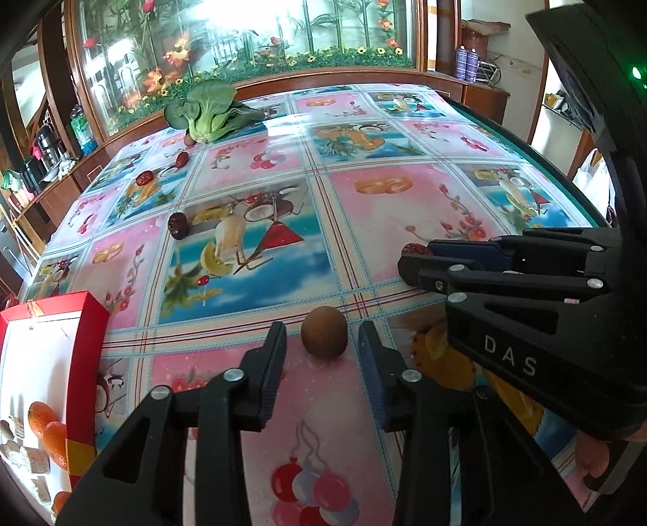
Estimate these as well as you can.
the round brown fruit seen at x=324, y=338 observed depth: 4.3 inches
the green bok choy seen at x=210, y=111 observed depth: 11.7 inches
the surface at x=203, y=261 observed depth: 6.7 inches
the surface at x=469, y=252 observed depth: 4.8 inches
